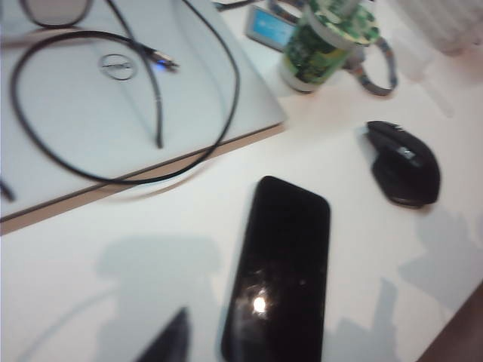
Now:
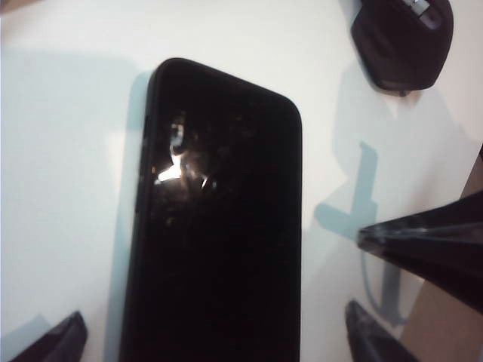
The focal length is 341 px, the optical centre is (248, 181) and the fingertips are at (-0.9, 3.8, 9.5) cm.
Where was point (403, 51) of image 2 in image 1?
[405, 180]
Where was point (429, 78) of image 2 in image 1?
[431, 196]
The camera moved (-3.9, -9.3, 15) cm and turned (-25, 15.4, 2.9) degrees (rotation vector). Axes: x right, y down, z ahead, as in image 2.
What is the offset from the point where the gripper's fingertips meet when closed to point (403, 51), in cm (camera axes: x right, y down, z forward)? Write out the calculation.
In image 1: (405, 180)
Lens distortion: small
With the camera's turn undone = (405, 180) rotated by (25, -15.4, -2.9) degrees = (309, 21)
Disparity in x = 309 - 403 = -94 px
Pixels from centre = 309 - 248 = 61 px
Depth = (focal length * move right - pixels from centre * move ahead) / disparity = (341 * (-3.9) - 61 * 15) / (-94) = (-1329.9 - 915) / (-94) = -2244.9 / (-94) = 23.9 cm
Right of the camera = (x - centre x) * depth / focal length = (403 - 248) * 23.9 / 341 = 10.9 cm
Down from the camera = (y - centre y) * depth / focal length = (51 - 181) * 23.9 / 341 = -9.1 cm
Offset = (right, down, depth) - fingertips = (10.9, -9.1, 23.9) - (-0.9, 3.8, 9.5) = (11.8, -12.9, 14.4) cm
Between the fingers? no
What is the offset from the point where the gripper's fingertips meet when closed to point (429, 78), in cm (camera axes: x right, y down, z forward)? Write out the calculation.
In image 1: (431, 196)
Lens distortion: small
With the camera's turn undone = (431, 196) rotated by (25, -15.4, -2.9) degrees = (331, 38)
Disparity in x = 331 - 429 = -98 px
Pixels from centre = 331 - 248 = 83 px
Depth = (focal length * move right - pixels from centre * move ahead) / disparity = (341 * (-3.9) - 83 * 15) / (-98) = (-1329.9 - 1245) / (-98) = -2574.9 / (-98) = 26.3 cm
Right of the camera ~ 13.9 cm
Down from the camera ~ -7.8 cm
Offset = (right, down, depth) - fingertips = (13.9, -7.8, 26.3) - (-0.9, 3.8, 9.5) = (14.8, -11.6, 16.8) cm
Between the fingers? no
